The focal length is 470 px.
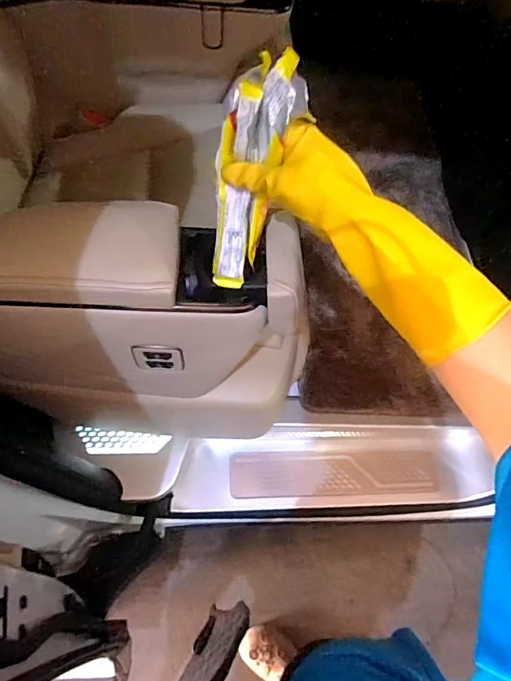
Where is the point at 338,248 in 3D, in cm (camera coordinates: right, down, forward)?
(6.7, -7.4, 37.6)

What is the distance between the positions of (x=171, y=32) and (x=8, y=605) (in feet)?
2.85

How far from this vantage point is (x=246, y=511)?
97.6cm

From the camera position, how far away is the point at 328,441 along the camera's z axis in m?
1.01

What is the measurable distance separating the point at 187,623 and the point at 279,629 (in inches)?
9.40

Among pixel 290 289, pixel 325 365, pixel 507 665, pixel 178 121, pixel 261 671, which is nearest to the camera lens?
pixel 507 665

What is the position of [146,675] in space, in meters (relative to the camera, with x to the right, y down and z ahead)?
(-0.266, 0.820, 1.137)

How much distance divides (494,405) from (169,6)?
0.81 metres

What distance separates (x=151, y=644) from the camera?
1.16 metres

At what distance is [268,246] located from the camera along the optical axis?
46.4 centimetres

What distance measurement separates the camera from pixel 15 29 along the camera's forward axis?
76.1cm

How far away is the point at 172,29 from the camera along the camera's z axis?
0.79 metres

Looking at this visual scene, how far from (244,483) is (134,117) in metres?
0.77

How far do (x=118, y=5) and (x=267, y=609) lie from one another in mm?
1372

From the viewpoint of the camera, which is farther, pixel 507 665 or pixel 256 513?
pixel 256 513

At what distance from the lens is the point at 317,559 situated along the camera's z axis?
1248 mm

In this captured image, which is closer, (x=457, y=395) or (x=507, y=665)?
(x=507, y=665)

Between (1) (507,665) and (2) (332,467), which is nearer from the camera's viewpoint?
(1) (507,665)

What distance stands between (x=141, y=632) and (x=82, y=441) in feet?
2.05

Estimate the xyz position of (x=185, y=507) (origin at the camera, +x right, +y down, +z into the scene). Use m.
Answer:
(-0.140, 0.334, 0.931)

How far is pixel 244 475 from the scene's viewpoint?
1.02 meters

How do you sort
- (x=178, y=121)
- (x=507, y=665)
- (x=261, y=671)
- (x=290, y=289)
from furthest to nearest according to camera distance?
1. (x=261, y=671)
2. (x=178, y=121)
3. (x=290, y=289)
4. (x=507, y=665)

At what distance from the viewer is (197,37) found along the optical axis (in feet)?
2.58
